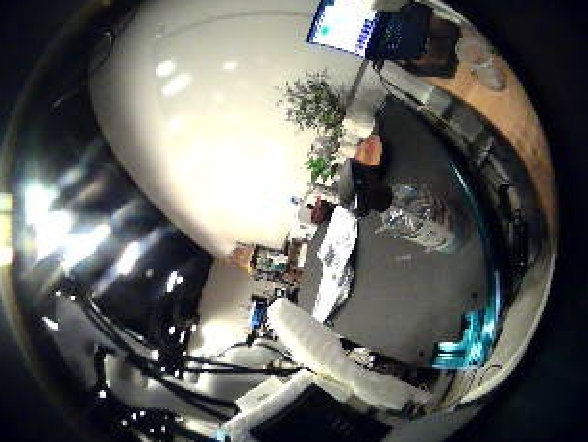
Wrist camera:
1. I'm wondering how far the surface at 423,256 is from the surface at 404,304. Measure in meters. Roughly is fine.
0.10
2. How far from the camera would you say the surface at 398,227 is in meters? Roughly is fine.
0.14
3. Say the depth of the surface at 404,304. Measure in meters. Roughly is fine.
0.22
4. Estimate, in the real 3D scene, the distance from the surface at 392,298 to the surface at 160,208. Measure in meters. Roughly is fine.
4.18
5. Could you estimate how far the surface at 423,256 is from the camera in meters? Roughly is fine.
0.22
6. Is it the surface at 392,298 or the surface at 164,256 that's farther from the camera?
surface at 164,256
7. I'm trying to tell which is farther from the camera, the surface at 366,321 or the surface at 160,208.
surface at 160,208
